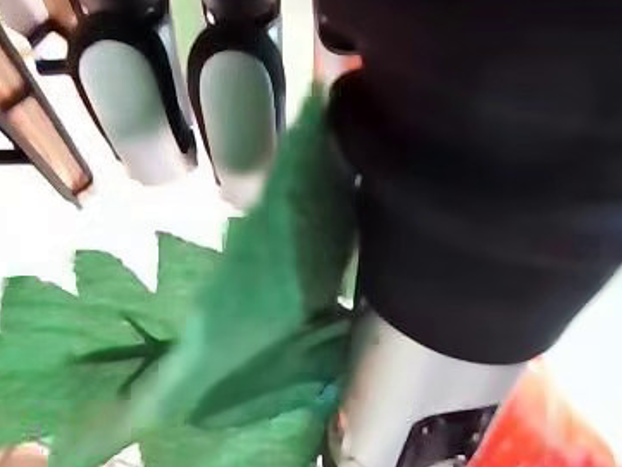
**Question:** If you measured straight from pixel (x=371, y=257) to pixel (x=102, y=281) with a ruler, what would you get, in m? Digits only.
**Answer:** 0.064

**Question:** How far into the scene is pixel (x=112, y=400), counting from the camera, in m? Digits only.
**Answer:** 0.104

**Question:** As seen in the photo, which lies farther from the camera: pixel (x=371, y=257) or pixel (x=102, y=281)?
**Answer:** pixel (x=102, y=281)

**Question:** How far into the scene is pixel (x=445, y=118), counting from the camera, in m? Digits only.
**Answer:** 0.062

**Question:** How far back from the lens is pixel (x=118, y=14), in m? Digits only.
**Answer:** 0.098

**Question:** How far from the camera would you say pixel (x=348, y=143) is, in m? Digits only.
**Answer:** 0.075

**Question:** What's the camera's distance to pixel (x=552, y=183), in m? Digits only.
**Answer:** 0.061

